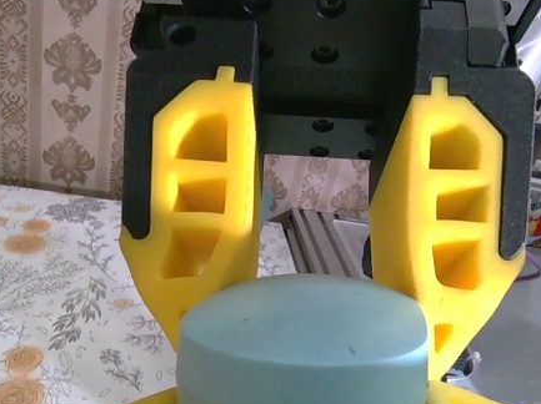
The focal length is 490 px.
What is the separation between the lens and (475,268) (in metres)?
0.097

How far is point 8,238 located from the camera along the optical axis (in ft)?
1.749

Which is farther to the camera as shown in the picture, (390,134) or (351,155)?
(351,155)

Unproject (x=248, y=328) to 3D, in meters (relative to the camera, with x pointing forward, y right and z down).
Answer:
(0.067, -0.003, 0.018)

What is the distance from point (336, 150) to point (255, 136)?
0.061m

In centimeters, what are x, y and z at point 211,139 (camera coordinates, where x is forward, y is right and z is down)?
(10.5, -1.2, -1.3)

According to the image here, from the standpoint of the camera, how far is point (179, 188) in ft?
0.331

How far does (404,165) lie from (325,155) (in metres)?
0.060

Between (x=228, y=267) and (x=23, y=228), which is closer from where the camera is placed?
(x=228, y=267)

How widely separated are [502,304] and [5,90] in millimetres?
713

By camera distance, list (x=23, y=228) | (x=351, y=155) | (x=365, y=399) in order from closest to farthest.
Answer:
(x=365, y=399)
(x=351, y=155)
(x=23, y=228)

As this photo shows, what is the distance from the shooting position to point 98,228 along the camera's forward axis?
1.938 feet

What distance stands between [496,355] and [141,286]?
53.8cm

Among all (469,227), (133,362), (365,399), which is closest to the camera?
(365,399)

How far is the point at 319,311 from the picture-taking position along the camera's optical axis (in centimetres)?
7.3

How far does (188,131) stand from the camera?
0.102 m

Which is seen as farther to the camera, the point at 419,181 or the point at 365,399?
the point at 419,181

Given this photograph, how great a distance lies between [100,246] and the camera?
0.558 m

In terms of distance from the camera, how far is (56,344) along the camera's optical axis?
0.410 metres

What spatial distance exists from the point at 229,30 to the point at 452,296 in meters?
0.071

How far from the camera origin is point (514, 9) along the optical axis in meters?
0.117

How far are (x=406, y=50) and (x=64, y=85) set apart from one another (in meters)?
0.626

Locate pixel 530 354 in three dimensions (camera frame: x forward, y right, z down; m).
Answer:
(0.543, 0.306, 0.180)
